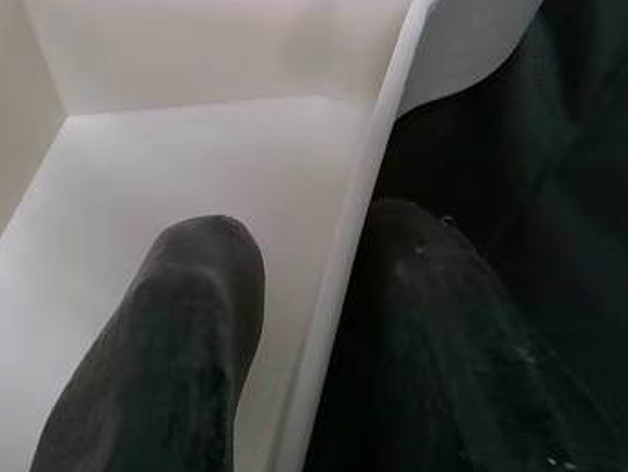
1. distance camera the spot at pixel [552, 106]
Give it in inches.
~5.6 in
2. Estimate the distance between the camera and the spot at pixel [610, 102]. Give it in inches.
~5.7 in
3. How far back from the lens is the spot at pixel [135, 110]? Give it in inches.
~5.7 in
4. How far is the spot at pixel [526, 370] from me, looking through this camera? Give it in inches.
~2.6 in
5. does the spot at pixel [605, 292] sit closer to the lens than the spot at pixel [186, 245] does
Answer yes or no.
No
6. How far back from the lens is the spot at pixel [213, 236]? Give it in inches.
~3.4 in
7. Give an estimate of the distance between the spot at pixel [186, 245] and the spot at pixel [552, 106]. Give it in inches.
~3.4 in
